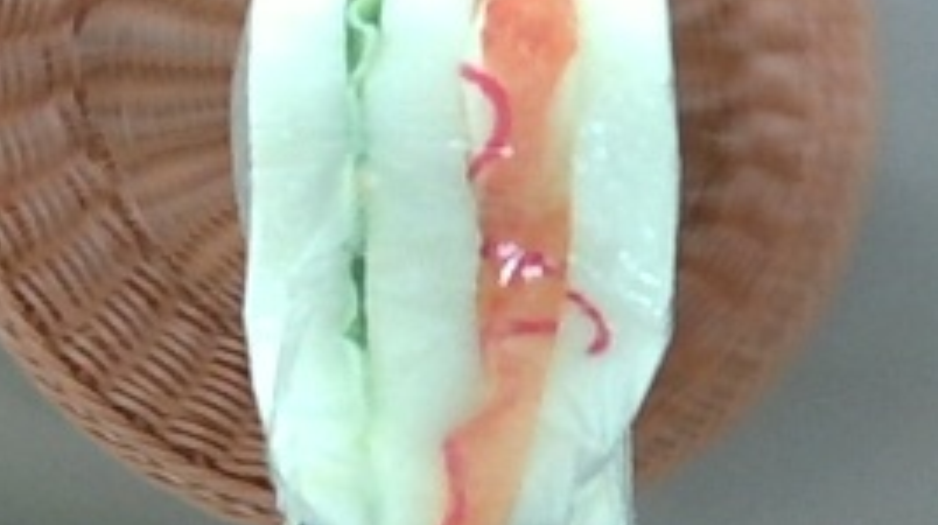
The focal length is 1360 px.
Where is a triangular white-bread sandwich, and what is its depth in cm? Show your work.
Location: (463, 124)
Edge pixels: (250, 194), (677, 194)
Size in pixels = 677 - 250 = 427 px
Actual size ≈ 4.7 cm
Depth = focal length × actual size / size in pixels = 1360 × 4.7 / 427 = 15.0 cm
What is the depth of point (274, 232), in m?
0.150
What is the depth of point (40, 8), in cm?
44.1
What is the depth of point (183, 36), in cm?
45.2
